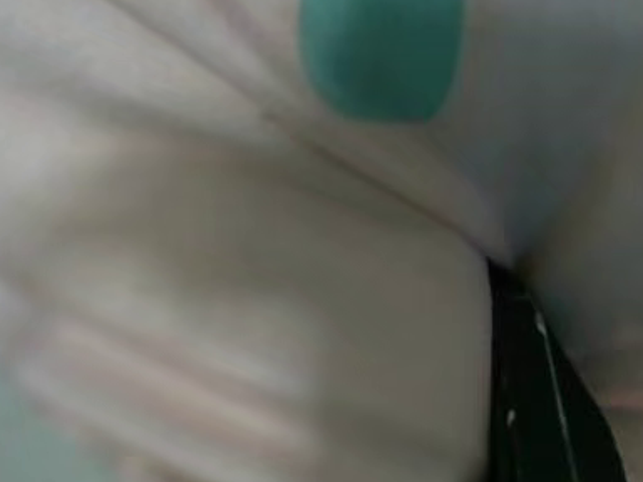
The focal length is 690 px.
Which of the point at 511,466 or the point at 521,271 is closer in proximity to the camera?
the point at 511,466

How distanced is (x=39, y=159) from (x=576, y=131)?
0.191ft

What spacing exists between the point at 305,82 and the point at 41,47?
27mm

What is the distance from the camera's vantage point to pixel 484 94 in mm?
73

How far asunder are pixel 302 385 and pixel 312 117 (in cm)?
2.9

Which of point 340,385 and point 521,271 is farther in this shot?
point 521,271

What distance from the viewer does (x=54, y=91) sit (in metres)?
0.07

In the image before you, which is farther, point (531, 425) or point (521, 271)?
point (521, 271)

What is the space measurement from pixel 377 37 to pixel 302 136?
0.01 metres

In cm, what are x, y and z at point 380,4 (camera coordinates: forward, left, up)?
(7.0, -0.6, 2.5)

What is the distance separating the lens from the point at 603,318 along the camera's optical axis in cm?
8.5

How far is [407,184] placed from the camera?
7.8 centimetres

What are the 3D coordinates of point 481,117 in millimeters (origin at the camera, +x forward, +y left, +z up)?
(75, -18, 14)

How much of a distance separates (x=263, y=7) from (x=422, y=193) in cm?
2.7

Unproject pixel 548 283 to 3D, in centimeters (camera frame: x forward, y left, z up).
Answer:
(8.6, -2.9, -0.6)

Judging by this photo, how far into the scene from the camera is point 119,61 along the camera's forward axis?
0.07 metres

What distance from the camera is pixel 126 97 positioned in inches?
2.96

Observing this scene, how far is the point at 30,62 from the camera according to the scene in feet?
0.24

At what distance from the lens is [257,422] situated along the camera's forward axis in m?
0.07

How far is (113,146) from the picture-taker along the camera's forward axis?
7.6 centimetres

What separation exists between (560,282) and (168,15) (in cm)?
5.6
